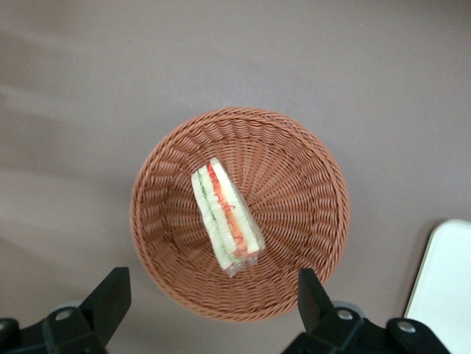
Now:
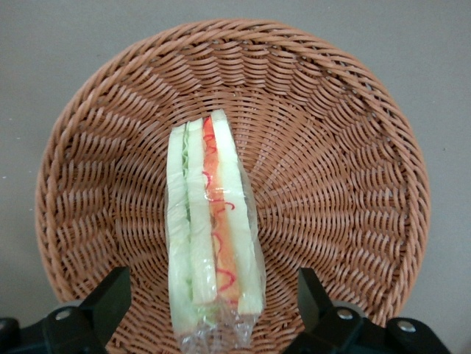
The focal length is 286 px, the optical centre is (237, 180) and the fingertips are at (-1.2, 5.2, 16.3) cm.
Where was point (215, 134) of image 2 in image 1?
[215, 172]
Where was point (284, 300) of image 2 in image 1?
[285, 254]
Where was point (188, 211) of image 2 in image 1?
[212, 215]
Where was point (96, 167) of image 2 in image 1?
[156, 208]
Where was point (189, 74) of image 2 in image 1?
[191, 143]
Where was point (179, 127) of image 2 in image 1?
[194, 173]
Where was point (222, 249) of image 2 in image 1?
[233, 227]
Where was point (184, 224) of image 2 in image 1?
[212, 222]
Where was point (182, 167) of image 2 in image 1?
[203, 195]
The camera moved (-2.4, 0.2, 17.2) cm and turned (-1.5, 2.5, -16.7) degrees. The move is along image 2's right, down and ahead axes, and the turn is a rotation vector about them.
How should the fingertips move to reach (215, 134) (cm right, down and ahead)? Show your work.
In image 1: (215, 172)
Lens distortion: small
With the camera's turn undone = (215, 172) rotated by (1.5, -2.5, 16.7) degrees = (207, 157)
Shift in y = 157 - 134 = 23 px
Pixels from centre = 157 - 180 = -23 px
Depth = (focal length * move down - pixels from centre * move ahead) / shift = (286 * 0.2 - (-23) * 17.2) / 23 = (57.2 - (-395.6)) / 23 = 452.8 / 23 = 19.7 cm
Right of the camera = (x - centre x) * depth / focal length = (215 - 237) * 19.7 / 286 = -1.5 cm
Down from the camera = (y - centre y) * depth / focal length = (134 - 180) * 19.7 / 286 = -3.2 cm
From the fingertips = (right, down, depth) - fingertips = (-1.5, -3.2, 19.7) - (-1.2, 5.2, 16.3) = (-0.3, -8.4, 3.4) cm
Would closing now pinch that exact spot? no
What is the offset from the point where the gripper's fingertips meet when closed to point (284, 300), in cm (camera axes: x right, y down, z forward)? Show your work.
In image 1: (285, 254)
Lens distortion: small
With the camera's turn undone = (285, 254) rotated by (1.5, -2.5, 16.7) degrees = (250, 255)
Shift in y = 255 - 300 = -45 px
Pixels from centre = 255 - 180 = 75 px
Depth = (focal length * move down - pixels from centre * move ahead) / shift = (286 * 0.2 - 75 * 17.2) / (-45) = (57.2 - 1290) / (-45) = -1232.8 / (-45) = 27.4 cm
Right of the camera = (x - centre x) * depth / focal length = (284 - 237) * 27.4 / 286 = 4.5 cm
Down from the camera = (y - centre y) * depth / focal length = (300 - 180) * 27.4 / 286 = 11.5 cm
From the fingertips = (right, down, depth) - fingertips = (4.5, 11.5, 27.4) - (-1.2, 5.2, 16.3) = (5.7, 6.3, 11.1) cm
Would closing now pinch that exact spot? no
